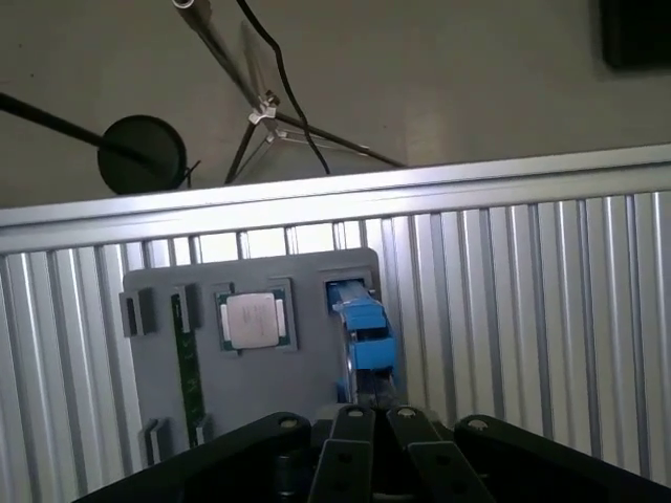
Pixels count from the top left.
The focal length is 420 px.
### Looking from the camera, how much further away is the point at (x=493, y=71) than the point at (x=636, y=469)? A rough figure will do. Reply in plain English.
Approximately 32 inches.

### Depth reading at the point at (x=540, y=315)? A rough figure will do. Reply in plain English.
That's 13 inches.

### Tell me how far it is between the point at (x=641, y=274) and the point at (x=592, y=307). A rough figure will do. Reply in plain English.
It's about 2 inches.

